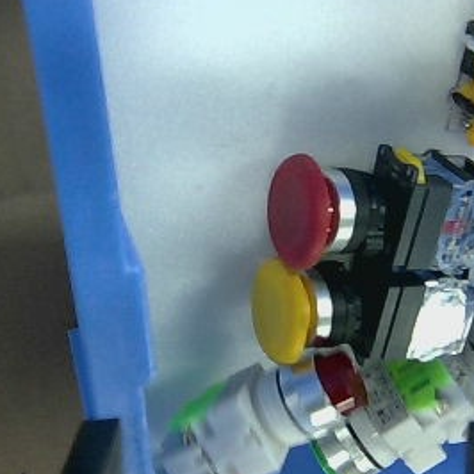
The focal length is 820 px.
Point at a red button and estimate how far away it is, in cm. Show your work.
Position in the image: (303, 198)
Edges: (302, 154), (302, 268)
Size in the image = 268 - 154 = 114 px
Real size ≈ 3.8 cm
Depth = focal length * real size / size in the image = 820 * 3.8 / 114 = 27.3 cm
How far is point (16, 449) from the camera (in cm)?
34.1
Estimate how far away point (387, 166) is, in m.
0.28
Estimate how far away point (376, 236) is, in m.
0.27
